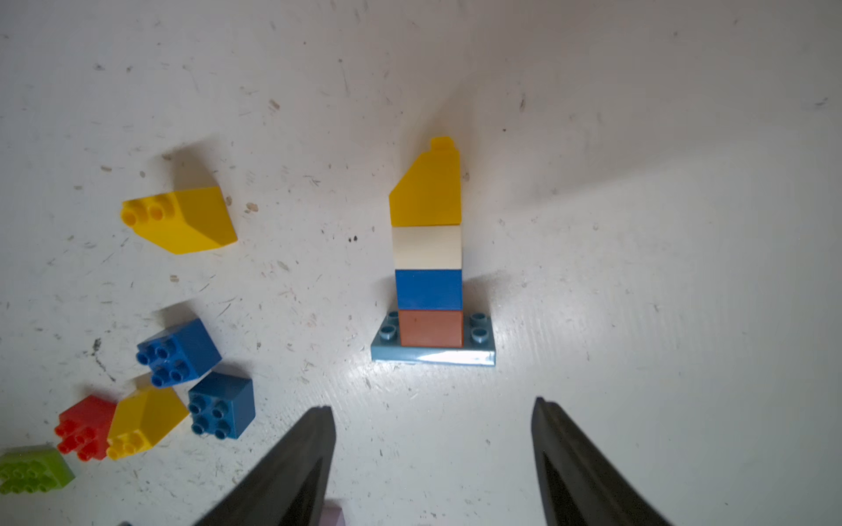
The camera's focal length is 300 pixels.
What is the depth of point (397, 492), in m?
0.224
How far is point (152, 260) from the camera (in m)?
0.190
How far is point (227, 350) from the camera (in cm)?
20.5
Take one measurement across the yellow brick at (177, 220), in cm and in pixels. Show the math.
Actual size ≈ 3.5 cm
Edges: (173, 191), (183, 253)
Size in the image = sqrt((183 - 173)^2 + (253 - 191)^2) = 63 px
